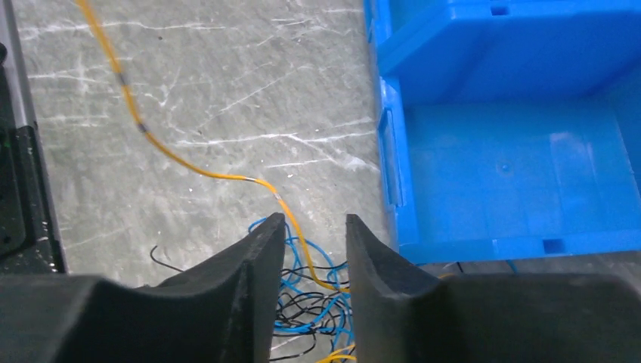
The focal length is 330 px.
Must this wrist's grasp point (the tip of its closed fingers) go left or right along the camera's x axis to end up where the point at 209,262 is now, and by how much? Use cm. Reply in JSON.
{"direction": "left", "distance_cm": 2.7}

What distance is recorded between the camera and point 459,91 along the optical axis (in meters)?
0.278

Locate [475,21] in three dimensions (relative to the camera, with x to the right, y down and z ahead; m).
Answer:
(0.091, -0.097, 0.199)

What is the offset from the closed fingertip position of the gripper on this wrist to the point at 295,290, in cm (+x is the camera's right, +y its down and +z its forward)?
(-2.0, 7.1, 11.8)

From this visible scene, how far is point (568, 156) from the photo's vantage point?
28.9 cm

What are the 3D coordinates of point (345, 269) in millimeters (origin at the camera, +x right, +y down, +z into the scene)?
(16, 74, 271)

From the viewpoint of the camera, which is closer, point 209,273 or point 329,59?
point 209,273

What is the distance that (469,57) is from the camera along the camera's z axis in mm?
232

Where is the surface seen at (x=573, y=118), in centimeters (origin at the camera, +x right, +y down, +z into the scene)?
(22.7, -5.7, 29.8)

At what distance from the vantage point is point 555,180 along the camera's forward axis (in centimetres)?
28.4

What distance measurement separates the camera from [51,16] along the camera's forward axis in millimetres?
348

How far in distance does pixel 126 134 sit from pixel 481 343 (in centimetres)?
35.0

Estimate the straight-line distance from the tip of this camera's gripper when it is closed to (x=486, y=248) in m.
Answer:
0.091

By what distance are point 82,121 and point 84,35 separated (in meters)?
0.100

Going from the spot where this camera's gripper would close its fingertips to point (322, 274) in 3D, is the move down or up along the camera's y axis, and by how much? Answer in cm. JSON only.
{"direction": "down", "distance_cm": 5.9}

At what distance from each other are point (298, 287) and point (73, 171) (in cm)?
23.3

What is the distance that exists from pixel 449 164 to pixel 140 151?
28.3cm

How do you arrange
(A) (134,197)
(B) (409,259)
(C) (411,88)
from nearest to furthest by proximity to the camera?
(B) (409,259) → (C) (411,88) → (A) (134,197)

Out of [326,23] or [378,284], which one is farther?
[326,23]

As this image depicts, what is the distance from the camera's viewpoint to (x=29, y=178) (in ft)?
0.968

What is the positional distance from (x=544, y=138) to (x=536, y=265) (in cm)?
11.4

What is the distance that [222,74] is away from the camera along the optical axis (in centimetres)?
32.4

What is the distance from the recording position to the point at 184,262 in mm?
275

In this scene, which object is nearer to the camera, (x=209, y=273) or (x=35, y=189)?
(x=209, y=273)

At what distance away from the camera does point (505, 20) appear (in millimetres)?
200

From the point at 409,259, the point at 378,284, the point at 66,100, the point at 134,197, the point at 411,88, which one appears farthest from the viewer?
the point at 66,100

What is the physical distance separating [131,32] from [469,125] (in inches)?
13.89
